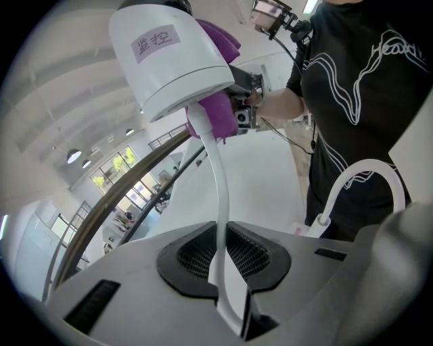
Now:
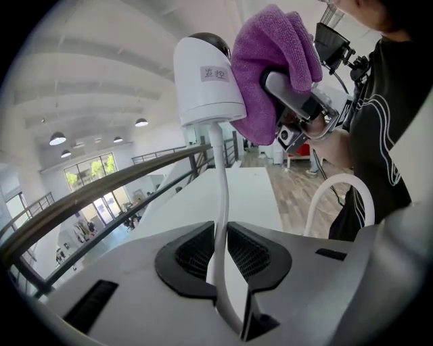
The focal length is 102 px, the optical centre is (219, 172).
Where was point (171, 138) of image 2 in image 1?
[180, 114]
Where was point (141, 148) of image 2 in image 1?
[154, 131]
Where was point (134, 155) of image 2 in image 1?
[149, 140]
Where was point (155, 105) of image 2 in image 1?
hidden
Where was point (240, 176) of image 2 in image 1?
[256, 143]
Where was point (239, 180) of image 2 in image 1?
[255, 148]
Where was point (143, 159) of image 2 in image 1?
[159, 142]
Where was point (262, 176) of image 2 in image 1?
[280, 139]
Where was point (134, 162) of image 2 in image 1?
[152, 147]
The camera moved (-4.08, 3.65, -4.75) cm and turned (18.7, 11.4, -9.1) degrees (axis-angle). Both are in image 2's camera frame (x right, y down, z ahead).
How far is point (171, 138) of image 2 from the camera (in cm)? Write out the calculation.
In image 1: (180, 114)
Lens distortion: too large to triangulate
Estimated depth ≈ 496.9 cm
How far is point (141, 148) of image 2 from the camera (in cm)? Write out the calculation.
In image 1: (154, 131)
Lens distortion: too large to triangulate
Estimated depth ≈ 531.1 cm
